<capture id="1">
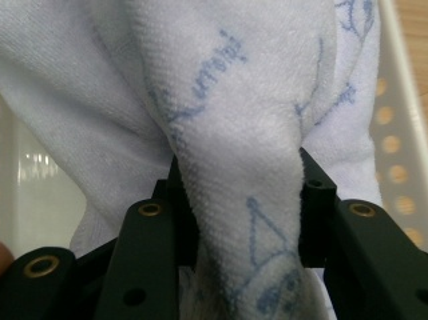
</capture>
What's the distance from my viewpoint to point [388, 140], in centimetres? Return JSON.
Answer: {"value_cm": 14.3}
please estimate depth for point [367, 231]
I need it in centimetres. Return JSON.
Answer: {"value_cm": 6.7}
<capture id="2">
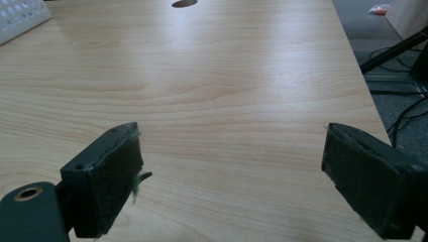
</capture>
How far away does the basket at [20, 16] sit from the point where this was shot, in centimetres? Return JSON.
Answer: {"value_cm": 39.3}
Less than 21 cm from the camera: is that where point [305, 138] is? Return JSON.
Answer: {"value": true}
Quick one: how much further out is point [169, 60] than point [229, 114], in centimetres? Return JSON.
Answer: {"value_cm": 8.1}
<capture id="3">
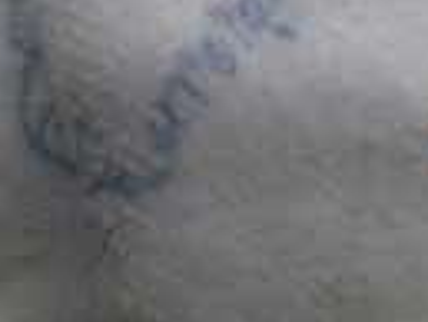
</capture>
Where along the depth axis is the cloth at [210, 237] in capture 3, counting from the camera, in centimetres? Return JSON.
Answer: {"value_cm": 7.1}
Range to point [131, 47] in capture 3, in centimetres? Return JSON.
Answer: {"value_cm": 6.9}
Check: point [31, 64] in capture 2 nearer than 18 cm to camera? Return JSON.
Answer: {"value": false}
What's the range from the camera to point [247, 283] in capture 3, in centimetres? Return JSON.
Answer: {"value_cm": 7.1}
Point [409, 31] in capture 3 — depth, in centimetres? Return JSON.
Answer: {"value_cm": 7.5}
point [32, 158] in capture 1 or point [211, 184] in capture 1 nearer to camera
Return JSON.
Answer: {"value": "point [211, 184] in capture 1"}
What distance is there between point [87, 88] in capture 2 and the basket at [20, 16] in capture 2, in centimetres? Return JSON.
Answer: {"value_cm": 29.9}
